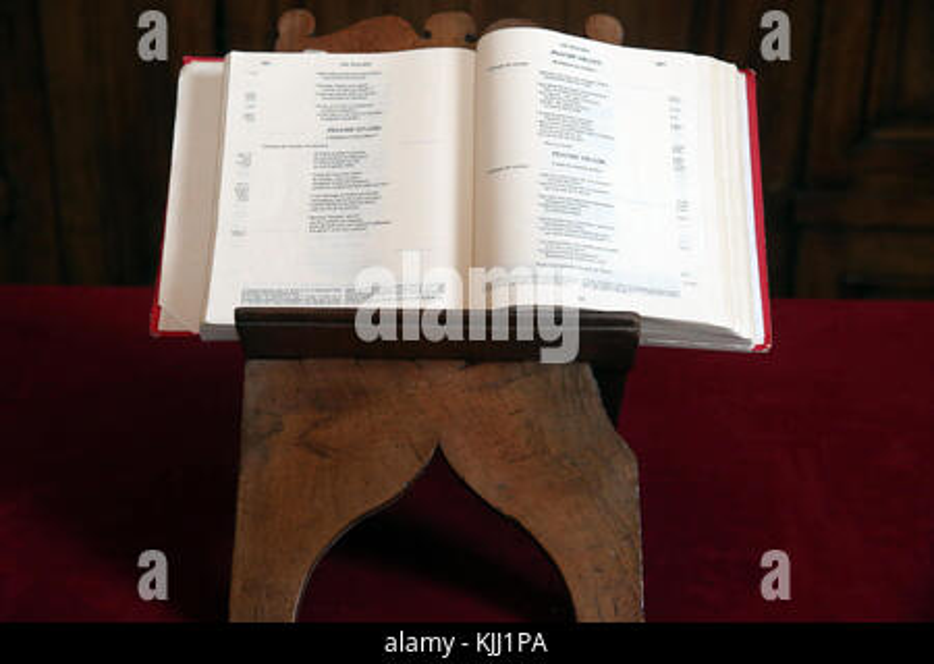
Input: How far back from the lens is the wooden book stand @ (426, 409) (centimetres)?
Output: 100.5 cm
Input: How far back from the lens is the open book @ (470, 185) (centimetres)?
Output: 106.3 cm
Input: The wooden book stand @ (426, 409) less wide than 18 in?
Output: yes
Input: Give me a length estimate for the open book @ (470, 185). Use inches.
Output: 14.3 in
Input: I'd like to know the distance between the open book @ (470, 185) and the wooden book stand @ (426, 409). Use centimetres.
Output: 15.0 cm
